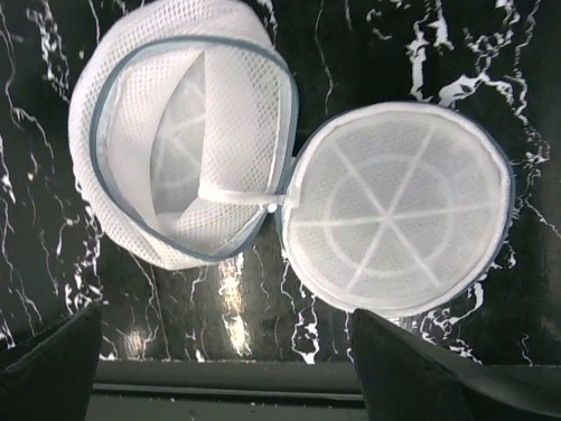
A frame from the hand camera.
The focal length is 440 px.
Measure the sideways offset of the lid seen at (x=394, y=215) from the jaws. (Unit: metres)
0.122 right
What's the approach distance from the fingertips to the lid seen at (x=394, y=215)? (Unit: metres) Leave out the unit.
0.147
